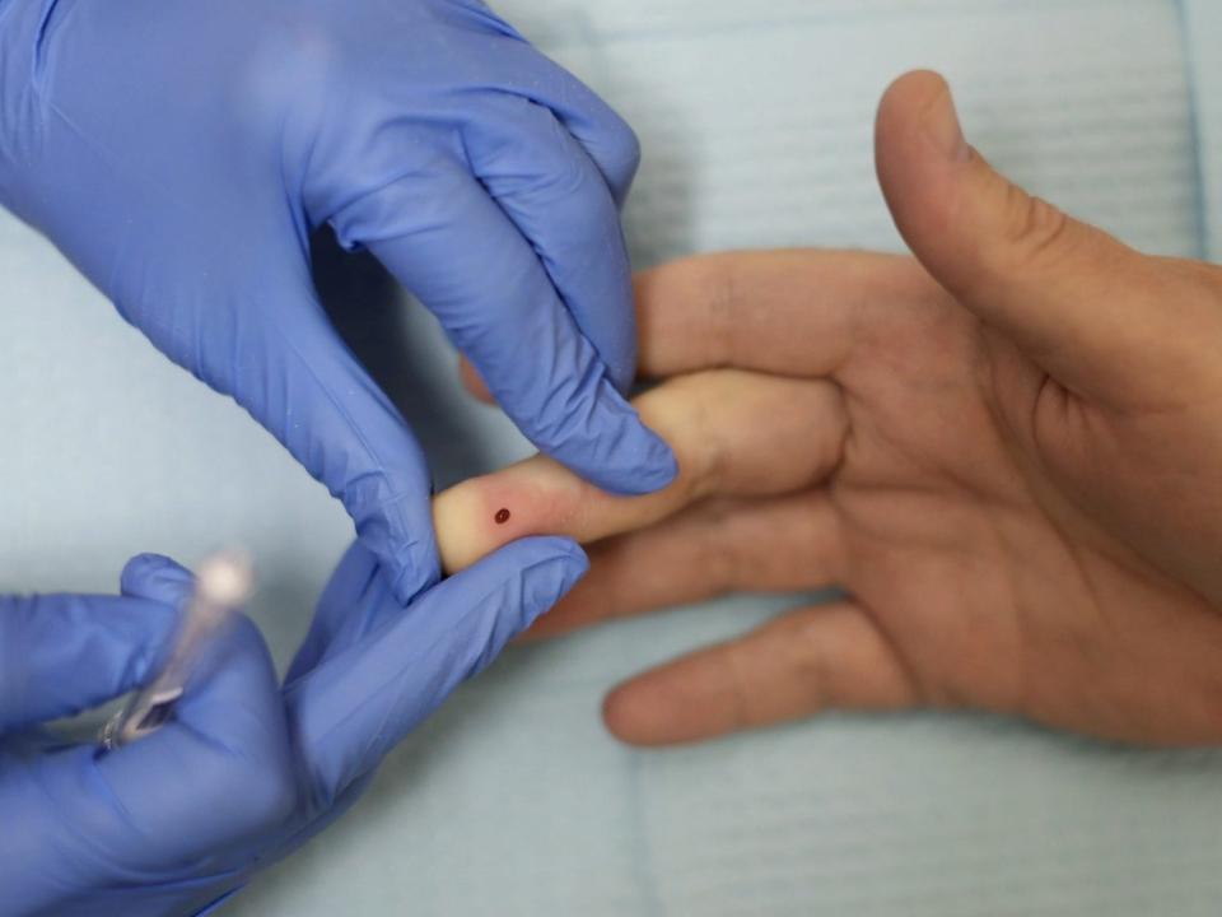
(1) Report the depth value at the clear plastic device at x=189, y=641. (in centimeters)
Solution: 26.0 cm
